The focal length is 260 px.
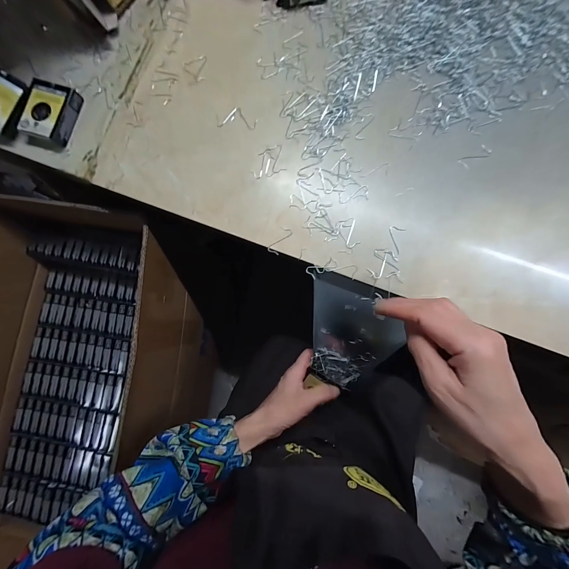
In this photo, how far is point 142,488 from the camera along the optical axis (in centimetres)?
28.3

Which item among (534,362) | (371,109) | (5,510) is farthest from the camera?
(5,510)

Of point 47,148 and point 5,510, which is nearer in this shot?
point 47,148

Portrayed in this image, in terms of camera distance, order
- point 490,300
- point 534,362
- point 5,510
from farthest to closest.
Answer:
point 5,510
point 534,362
point 490,300

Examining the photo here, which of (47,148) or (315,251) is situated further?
(47,148)

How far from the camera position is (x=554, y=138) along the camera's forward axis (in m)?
0.29

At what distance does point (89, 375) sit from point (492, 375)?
67.1 cm

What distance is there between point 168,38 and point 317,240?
34.3cm

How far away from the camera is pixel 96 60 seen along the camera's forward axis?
35.3cm

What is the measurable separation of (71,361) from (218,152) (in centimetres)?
54.2

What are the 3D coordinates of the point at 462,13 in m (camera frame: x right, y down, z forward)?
(0.216, -0.328, 0.314)

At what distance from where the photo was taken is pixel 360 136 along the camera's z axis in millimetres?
312

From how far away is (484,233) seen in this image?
289 mm

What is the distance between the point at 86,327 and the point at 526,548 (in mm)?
715

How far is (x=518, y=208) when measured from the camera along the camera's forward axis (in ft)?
0.94

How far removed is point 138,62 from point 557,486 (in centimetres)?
60.2

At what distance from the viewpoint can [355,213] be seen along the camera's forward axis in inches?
11.82

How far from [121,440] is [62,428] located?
12.74 inches

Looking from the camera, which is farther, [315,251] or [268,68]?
[268,68]

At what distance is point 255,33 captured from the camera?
1.105ft

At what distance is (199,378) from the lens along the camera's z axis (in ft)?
2.02

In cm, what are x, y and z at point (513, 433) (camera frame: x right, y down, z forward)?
(14.9, 9.7, 16.9)

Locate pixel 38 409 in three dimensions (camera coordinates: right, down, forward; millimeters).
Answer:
(-510, 259, 539)
